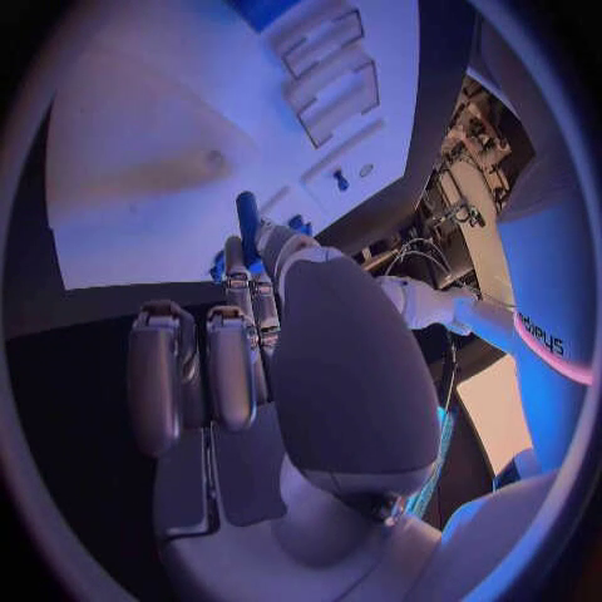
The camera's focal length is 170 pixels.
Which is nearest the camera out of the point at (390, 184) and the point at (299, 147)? the point at (299, 147)
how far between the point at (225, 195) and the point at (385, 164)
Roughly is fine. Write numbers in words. twenty-three centimetres
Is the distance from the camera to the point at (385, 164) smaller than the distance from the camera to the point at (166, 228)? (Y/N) N
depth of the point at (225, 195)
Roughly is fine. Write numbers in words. fifteen centimetres
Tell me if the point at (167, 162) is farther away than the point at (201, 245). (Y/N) N
